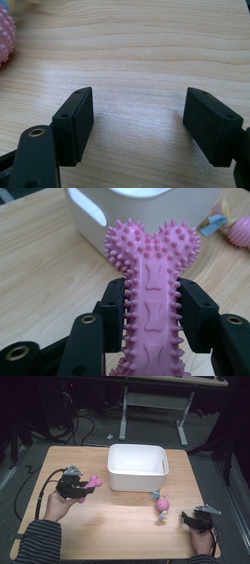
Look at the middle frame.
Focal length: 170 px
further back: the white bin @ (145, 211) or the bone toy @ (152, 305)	the white bin
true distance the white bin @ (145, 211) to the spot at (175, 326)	13.4 cm
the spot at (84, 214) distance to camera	24.6 cm
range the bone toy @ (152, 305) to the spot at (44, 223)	33.8 cm
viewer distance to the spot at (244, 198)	42.6 cm
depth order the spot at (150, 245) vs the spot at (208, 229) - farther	the spot at (208, 229)
